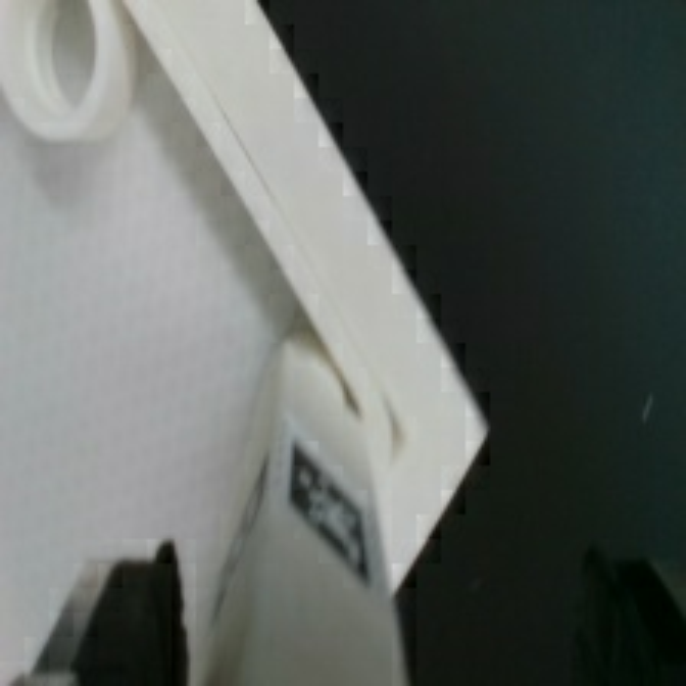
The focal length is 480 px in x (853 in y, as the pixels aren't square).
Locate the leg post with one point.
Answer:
(332,516)

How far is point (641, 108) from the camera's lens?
0.19 metres

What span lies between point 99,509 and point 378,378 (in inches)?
4.35

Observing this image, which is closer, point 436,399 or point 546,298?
point 436,399

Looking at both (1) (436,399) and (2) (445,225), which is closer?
(1) (436,399)

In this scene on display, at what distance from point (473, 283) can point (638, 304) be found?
0.229ft

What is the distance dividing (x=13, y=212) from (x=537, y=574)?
0.715 ft

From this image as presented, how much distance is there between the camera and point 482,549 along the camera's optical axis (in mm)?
205

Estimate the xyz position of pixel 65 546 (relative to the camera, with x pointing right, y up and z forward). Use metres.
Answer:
(-0.107, -0.045, 0.184)

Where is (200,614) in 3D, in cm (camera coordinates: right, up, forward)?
(-5.8, -6.2, 19.3)

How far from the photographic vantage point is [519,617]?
21.1cm

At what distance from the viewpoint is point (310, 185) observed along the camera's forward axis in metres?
0.15

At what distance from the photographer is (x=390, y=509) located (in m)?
0.17

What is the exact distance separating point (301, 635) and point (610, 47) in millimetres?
175

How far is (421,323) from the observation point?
0.16 metres

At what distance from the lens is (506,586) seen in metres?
0.21

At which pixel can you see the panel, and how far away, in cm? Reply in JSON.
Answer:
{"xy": [139, 369], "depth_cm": 17.9}

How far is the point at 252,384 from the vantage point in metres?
0.18
